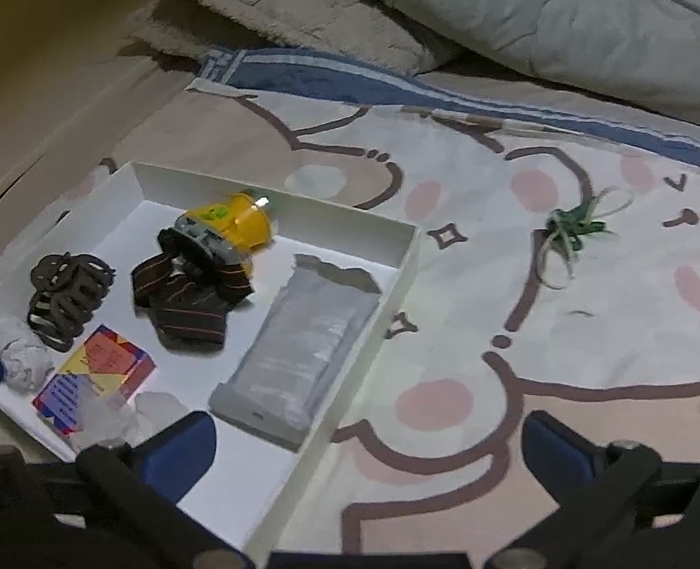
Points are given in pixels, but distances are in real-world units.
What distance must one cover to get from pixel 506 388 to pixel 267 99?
0.462 meters

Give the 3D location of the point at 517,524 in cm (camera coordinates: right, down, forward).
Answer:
(9.6, 13.9, 26.2)

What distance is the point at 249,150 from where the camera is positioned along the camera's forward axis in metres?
0.556

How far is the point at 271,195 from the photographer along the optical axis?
43.8 cm

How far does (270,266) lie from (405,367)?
0.502ft

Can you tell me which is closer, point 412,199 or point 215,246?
point 215,246

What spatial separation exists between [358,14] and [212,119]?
24.3cm

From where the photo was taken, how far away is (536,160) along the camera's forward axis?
0.455 m

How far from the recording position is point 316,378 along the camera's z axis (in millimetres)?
331

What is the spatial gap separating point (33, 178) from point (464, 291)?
0.593 meters

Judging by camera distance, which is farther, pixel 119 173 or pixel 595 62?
pixel 595 62

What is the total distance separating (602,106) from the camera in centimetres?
57.6

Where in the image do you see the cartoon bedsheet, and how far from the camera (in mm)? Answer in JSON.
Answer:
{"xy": [672, 261], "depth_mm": 371}

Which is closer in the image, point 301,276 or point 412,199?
point 301,276

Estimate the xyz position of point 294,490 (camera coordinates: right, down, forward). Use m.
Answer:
(-0.033, 0.120, 0.282)

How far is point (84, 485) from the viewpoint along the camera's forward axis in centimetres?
7.6

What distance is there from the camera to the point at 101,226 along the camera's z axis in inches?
18.90

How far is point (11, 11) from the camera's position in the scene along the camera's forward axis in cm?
69.1
